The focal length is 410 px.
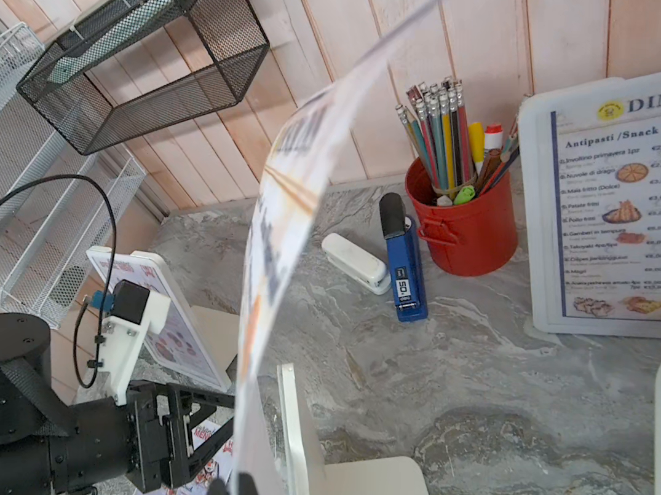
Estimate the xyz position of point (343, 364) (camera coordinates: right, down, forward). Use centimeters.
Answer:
(1.0, 13.6, 52.4)

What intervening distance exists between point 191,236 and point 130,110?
274 millimetres

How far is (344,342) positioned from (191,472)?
0.28 meters

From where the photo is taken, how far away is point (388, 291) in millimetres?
564

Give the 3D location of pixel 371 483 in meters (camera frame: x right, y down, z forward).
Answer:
(0.036, 0.224, 0.432)

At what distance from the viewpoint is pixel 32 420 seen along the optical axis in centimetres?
22.5

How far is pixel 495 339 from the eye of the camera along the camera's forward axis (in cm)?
48.2

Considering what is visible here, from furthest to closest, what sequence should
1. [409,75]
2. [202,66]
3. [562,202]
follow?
[202,66]
[409,75]
[562,202]

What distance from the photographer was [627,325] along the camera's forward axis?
0.44 metres

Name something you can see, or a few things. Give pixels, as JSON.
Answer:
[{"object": "blue-bordered Dim Sum Inn menu", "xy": [280, 222]}]

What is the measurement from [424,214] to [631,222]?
0.532 ft

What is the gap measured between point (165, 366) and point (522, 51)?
61.6 centimetres

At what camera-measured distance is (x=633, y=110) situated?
1.126ft

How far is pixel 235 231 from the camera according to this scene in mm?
769

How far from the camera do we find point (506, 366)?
0.46m

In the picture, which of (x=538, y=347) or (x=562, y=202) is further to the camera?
(x=538, y=347)

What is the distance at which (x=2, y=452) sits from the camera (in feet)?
0.73

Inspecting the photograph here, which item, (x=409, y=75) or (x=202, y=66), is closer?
(x=409, y=75)
